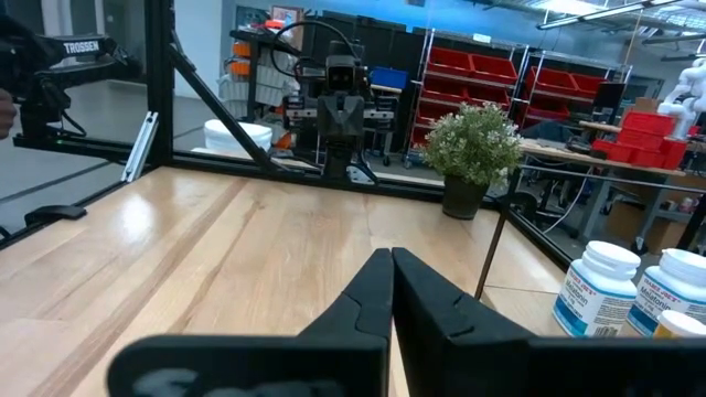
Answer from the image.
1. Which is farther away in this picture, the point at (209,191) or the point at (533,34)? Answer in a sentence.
The point at (533,34) sits farther back.
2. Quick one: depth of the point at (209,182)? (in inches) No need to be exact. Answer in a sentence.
I'd say 27 inches.
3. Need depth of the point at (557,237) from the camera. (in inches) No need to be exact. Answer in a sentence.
Its depth is about 122 inches.
